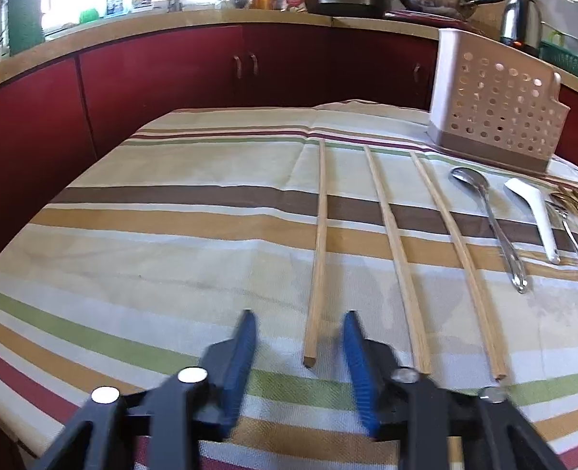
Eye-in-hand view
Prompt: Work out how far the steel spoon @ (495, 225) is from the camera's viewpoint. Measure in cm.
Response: 18.1 cm

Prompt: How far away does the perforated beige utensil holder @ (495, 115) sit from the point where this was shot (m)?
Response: 0.249 m

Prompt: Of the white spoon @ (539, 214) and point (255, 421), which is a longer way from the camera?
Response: The white spoon @ (539, 214)

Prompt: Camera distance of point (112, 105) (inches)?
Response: 18.1 in

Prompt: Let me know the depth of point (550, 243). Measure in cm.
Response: 16.3 cm

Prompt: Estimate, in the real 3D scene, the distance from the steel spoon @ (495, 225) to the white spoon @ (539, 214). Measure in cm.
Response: 6.0 cm

